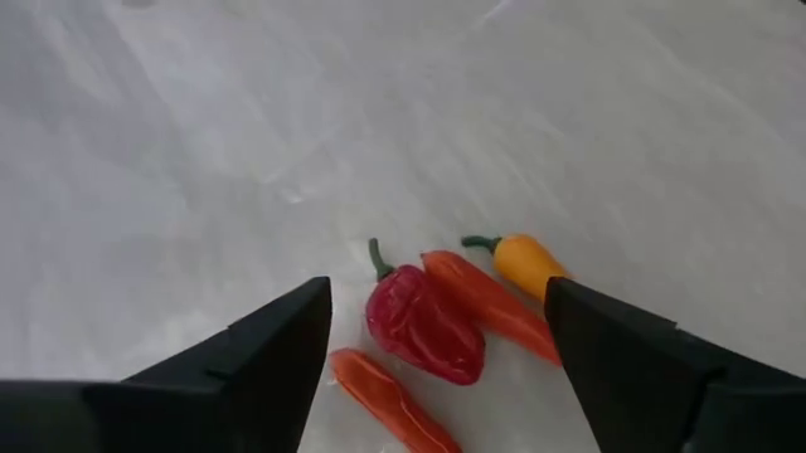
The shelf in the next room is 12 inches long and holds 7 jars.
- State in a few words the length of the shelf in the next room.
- 12 inches
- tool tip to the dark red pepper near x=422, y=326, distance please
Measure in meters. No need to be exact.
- Approximately 0.01 m
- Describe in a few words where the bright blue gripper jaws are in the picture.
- The jaws are black, at the bottom
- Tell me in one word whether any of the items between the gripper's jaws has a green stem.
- Yes
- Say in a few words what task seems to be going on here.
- Picking up toy vegetables
